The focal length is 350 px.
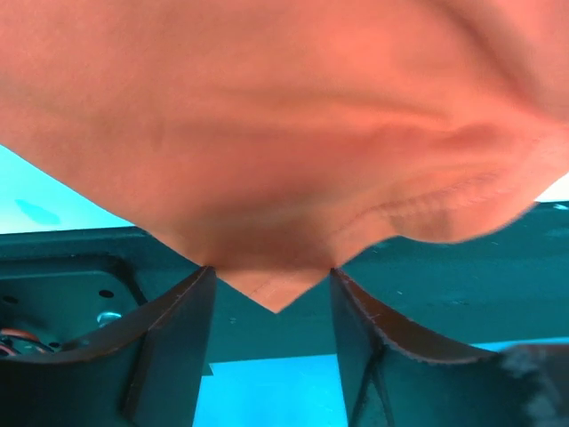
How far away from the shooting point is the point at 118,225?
0.443 ft

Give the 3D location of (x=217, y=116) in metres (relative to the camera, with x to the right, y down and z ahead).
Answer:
(-0.023, -0.031, 0.107)

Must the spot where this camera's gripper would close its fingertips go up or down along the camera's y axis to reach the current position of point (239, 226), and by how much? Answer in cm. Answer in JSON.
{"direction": "up", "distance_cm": 2.1}

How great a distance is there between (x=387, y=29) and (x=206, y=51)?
0.162ft

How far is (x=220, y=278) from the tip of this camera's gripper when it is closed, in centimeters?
2.4

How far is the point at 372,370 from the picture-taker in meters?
0.070

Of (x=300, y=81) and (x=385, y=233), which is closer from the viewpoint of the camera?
(x=300, y=81)

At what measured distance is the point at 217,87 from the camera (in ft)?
0.331

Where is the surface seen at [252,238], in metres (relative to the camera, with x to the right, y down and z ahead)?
(-0.015, 0.009, 0.141)

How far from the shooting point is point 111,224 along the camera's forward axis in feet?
0.442

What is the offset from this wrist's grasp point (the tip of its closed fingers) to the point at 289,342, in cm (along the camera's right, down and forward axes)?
(0.8, 4.7, 4.8)

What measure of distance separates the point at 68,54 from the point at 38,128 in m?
0.028

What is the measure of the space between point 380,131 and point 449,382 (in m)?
0.086

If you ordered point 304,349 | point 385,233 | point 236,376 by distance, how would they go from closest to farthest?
point 385,233
point 304,349
point 236,376

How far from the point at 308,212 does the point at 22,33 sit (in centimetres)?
9.9

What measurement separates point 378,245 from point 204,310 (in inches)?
3.02

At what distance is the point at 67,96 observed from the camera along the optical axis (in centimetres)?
10.0

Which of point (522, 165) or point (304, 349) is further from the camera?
point (304, 349)

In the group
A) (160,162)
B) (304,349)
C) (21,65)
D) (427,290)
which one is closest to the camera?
(21,65)

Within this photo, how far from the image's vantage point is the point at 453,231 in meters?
0.137

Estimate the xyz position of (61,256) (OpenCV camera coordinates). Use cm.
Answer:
(-9.5, 1.7, 14.3)

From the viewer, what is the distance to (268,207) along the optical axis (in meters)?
0.128

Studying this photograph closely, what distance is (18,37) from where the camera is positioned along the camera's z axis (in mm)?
89

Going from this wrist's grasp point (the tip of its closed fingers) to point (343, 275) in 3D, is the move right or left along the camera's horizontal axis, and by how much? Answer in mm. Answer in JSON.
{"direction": "right", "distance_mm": 28}

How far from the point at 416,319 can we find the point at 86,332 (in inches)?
6.77

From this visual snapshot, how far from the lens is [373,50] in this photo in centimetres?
9.7
